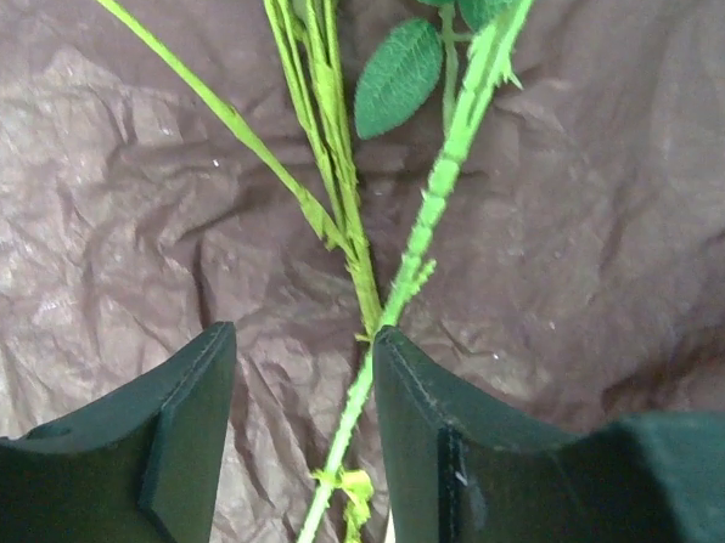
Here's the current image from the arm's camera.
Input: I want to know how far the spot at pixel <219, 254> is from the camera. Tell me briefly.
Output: It's 16.1 centimeters away.
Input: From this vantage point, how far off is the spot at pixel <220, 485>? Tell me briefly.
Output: About 18.8 centimeters from the camera.
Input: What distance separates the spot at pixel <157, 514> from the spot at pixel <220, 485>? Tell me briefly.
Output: 12.9 centimeters or so.
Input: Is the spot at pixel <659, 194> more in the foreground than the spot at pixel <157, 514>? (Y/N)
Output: N
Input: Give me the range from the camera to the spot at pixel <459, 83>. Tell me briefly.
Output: I'd say 14.3 centimeters.
